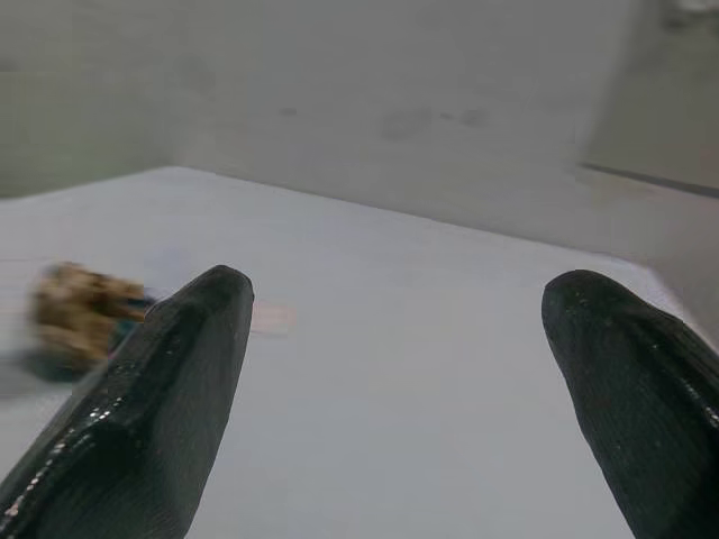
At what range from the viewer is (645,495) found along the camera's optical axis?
6.9cm

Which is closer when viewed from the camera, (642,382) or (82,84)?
(642,382)

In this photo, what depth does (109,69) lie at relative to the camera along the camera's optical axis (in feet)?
2.704

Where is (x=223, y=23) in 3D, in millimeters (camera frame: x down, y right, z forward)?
(-414, -230, 771)

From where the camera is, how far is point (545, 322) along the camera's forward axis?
10.2 cm

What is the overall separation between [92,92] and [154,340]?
3.179ft

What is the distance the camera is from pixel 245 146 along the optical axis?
810 mm

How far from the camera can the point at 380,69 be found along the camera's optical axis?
29.98 inches

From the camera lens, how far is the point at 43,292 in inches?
9.53

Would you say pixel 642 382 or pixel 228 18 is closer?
pixel 642 382

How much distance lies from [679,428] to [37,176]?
3.811 ft

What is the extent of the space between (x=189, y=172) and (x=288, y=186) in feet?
0.594

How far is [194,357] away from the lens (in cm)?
6.9

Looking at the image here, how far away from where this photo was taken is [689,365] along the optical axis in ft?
0.211

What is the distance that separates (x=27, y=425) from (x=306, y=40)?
0.717m

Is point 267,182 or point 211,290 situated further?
point 267,182

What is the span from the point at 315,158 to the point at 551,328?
2.406 ft

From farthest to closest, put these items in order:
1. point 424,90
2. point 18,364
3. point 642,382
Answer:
point 424,90 → point 18,364 → point 642,382

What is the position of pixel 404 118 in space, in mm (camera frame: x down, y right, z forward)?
(-249, 80, 767)

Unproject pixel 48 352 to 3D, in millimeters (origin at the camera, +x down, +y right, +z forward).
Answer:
(46, -165, 242)

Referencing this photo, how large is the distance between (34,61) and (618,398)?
1.104m

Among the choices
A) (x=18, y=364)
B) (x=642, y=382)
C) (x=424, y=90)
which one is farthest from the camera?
(x=424, y=90)

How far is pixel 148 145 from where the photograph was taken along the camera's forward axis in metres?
0.850
